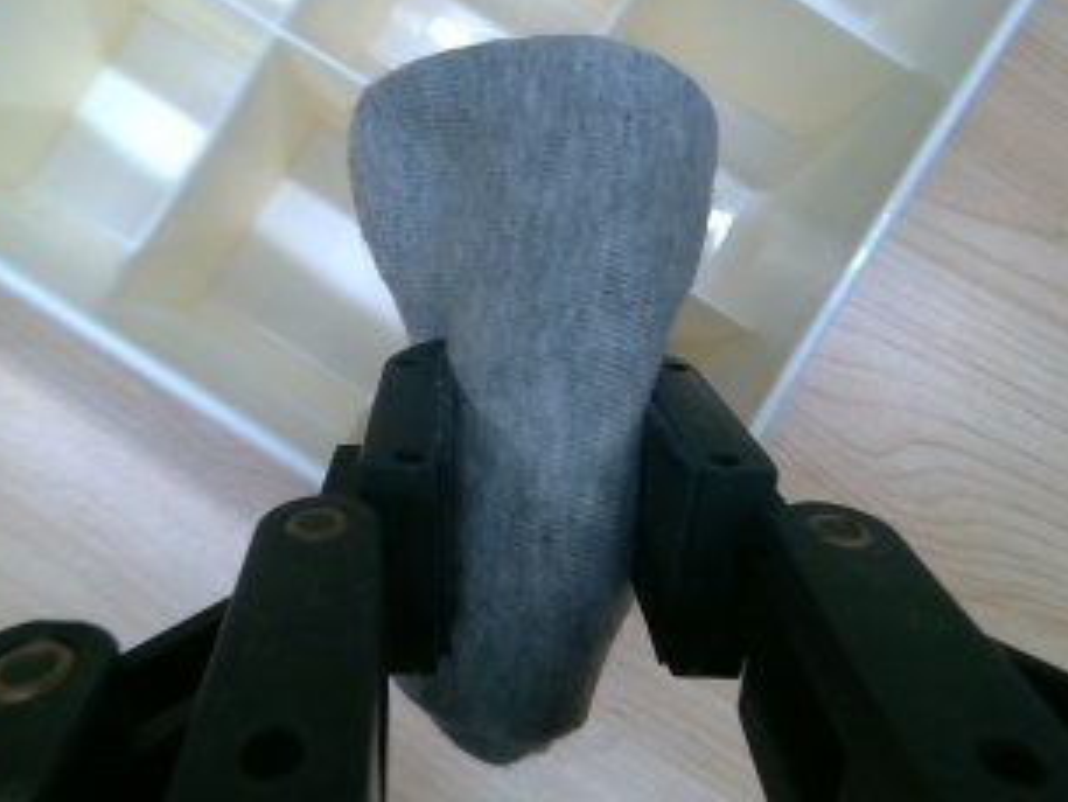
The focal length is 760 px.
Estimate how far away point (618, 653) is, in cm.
20.1
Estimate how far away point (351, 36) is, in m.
0.193
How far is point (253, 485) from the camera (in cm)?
20.2
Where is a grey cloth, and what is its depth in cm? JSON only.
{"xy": [530, 145], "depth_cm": 8.0}
